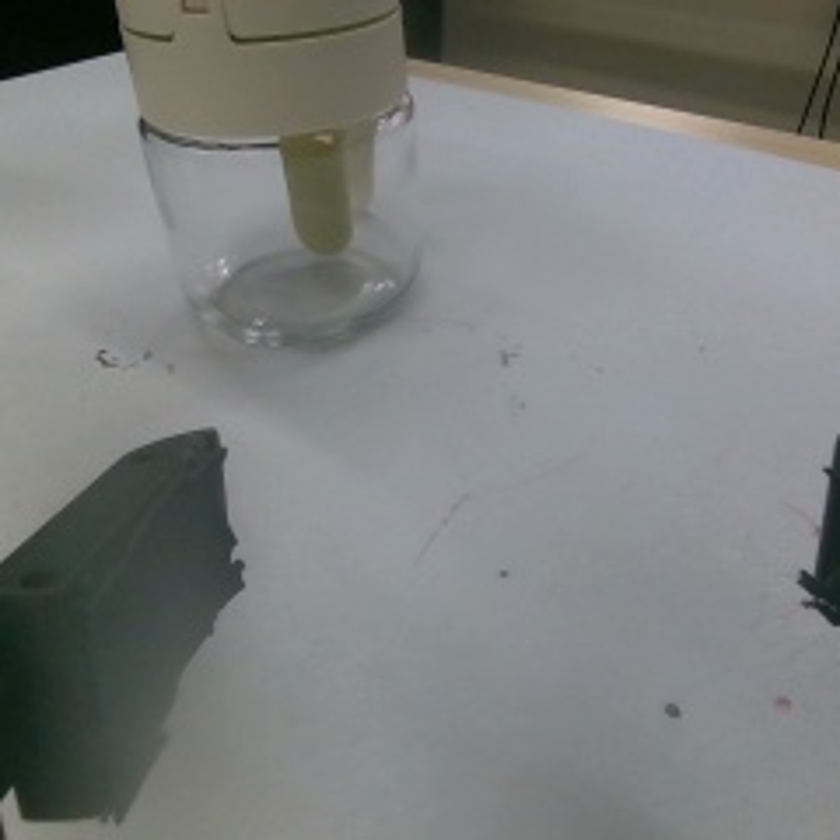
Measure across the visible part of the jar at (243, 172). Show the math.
Real size ≈ 8.0 cm
Edge pixels: (147, 175), (413, 167)
Size in the image = √((413 - 147)² + (175 - 167)²) = 266 px
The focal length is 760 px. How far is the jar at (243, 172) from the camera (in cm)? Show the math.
Depth = focal length · real size / size in the image = 760 · 8.0 / 266 = 22.9 cm
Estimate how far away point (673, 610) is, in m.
0.166
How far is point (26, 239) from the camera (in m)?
0.321
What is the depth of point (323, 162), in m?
0.214
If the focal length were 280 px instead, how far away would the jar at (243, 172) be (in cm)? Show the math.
Depth = focal length · real size / size in the image = 280 · 8.0 / 266 = 8.4 cm
